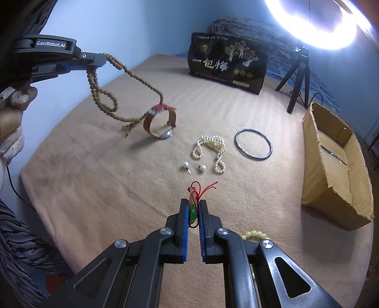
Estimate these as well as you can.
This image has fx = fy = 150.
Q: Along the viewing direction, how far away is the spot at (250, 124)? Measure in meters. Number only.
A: 0.264
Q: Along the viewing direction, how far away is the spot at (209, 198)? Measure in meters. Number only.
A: 0.182
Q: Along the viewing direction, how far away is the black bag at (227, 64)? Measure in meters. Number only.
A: 0.330
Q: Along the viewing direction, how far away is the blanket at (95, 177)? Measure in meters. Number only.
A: 0.202
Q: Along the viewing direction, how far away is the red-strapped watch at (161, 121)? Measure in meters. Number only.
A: 0.269
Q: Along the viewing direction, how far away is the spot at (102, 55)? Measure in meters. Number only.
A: 0.122
